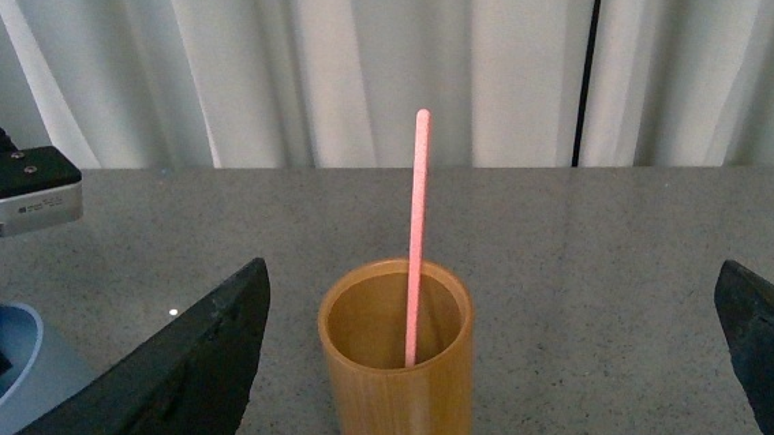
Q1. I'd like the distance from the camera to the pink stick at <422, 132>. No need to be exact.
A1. 0.30 meters, roughly.

